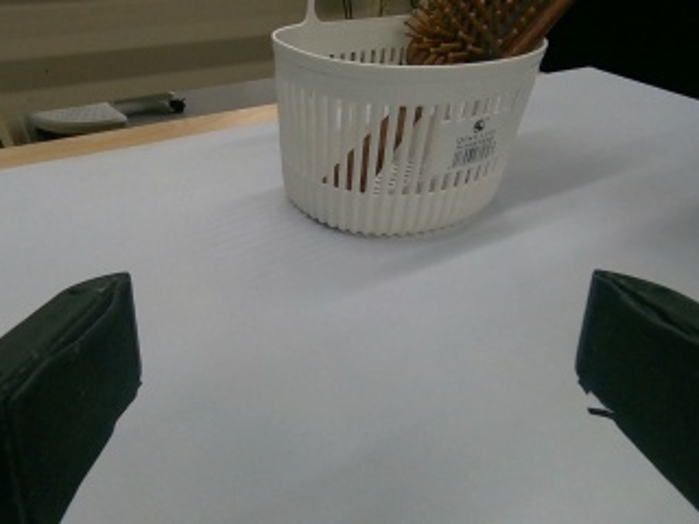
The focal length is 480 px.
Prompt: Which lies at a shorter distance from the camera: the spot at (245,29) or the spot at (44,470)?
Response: spot at (44,470)

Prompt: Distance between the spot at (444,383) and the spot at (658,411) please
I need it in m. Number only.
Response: 0.130

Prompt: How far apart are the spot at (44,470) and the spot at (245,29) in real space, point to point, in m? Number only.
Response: 1.533

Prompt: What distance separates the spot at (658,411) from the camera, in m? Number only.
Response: 0.079

